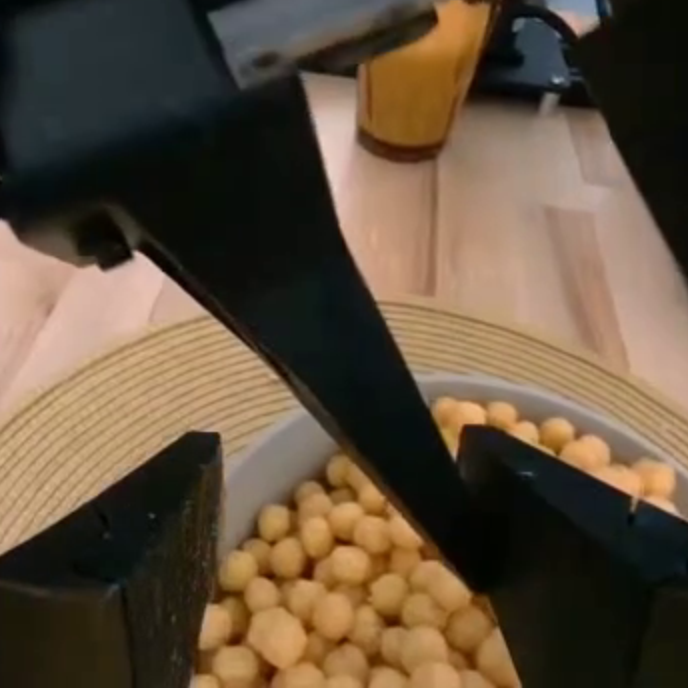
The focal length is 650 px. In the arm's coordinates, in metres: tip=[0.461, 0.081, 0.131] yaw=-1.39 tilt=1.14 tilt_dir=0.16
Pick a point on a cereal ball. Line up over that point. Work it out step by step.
Cereal ball: at (279, 637)
Going straight down, the gripper lands at: (307, 620)
Offset right in the picture ≈ -0.007 m
Offset up in the picture ≈ -0.005 m
Picture right, in the arm's axes = (cos(yaw), sin(yaw)) = (cos(-1.39), sin(-1.39)) = (0.180, -0.984)
Picture up, in the arm's axes = (-sin(yaw), cos(yaw)) = (0.984, 0.180)
Move = offset right · picture right + offset up · picture up = -0.007 · (0.180, -0.984) + (-0.005) · (0.984, 0.180) = (-0.006, 0.006) m
Target = tip + move = (0.461, 0.081) + (-0.006, 0.006) = (0.455, 0.087) m
Length of the move = √((-0.006)² + 0.006²) = 0.008 m
Lined up before moving (within 0.02 m)? 0.008 < 0.02, so yes
